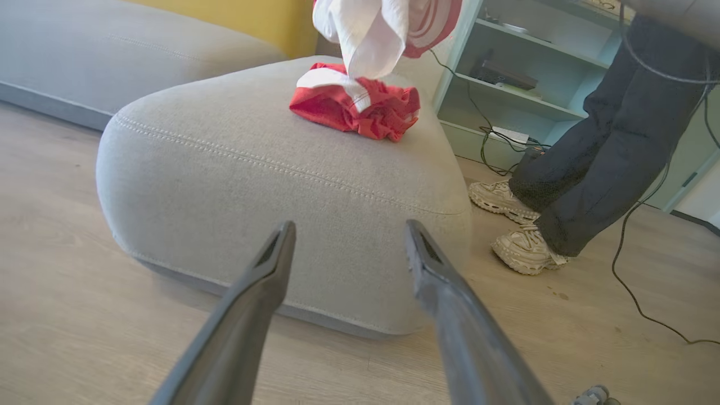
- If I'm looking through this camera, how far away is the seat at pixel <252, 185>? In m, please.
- 0.363 m
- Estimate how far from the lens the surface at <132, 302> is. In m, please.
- 0.490 m
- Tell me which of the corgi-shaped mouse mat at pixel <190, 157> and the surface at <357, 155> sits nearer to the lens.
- corgi-shaped mouse mat not found
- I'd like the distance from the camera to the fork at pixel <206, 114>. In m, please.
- not in frame
